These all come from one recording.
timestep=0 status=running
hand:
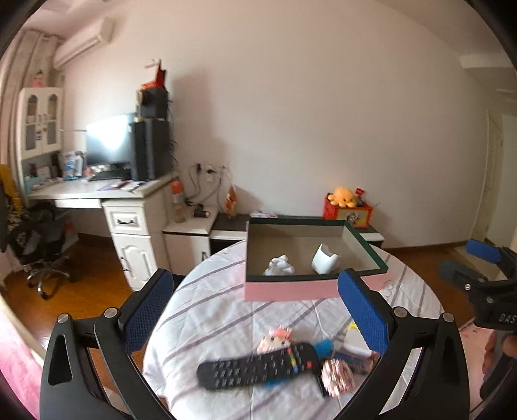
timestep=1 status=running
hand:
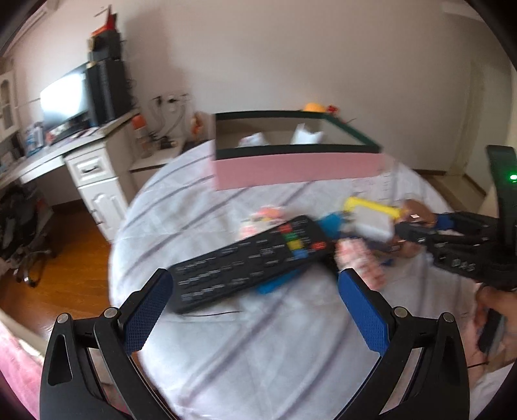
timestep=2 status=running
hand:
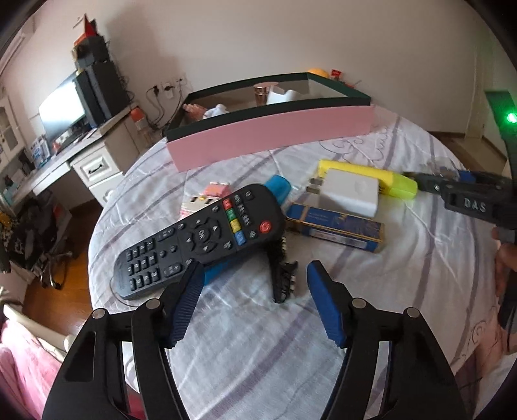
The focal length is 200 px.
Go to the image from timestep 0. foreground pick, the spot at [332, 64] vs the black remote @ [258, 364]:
black remote @ [258, 364]
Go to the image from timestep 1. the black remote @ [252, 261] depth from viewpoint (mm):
153
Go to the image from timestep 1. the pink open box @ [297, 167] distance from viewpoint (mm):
271
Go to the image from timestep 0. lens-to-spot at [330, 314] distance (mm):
289
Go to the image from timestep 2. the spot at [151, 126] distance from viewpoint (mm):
1169
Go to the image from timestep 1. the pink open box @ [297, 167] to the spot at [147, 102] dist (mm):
1272
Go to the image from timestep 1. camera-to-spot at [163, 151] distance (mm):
1075
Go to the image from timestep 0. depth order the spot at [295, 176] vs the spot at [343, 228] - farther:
spot at [295, 176]
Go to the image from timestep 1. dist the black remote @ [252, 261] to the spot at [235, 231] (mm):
61
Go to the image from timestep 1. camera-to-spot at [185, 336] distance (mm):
123
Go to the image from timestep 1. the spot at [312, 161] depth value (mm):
269
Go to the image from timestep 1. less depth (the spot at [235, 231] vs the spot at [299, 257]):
spot at [299, 257]
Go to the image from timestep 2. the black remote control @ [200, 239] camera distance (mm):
124
